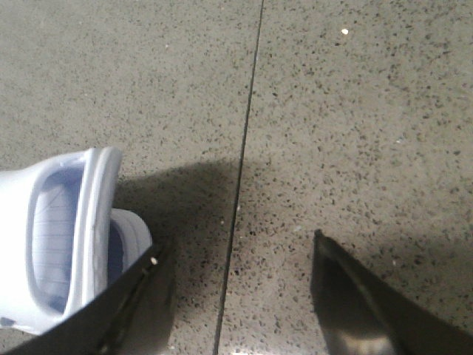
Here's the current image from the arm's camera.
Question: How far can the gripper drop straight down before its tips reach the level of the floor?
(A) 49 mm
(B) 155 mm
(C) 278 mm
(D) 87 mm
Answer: (D)

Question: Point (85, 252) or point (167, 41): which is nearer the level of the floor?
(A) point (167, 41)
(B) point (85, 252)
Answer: (A)

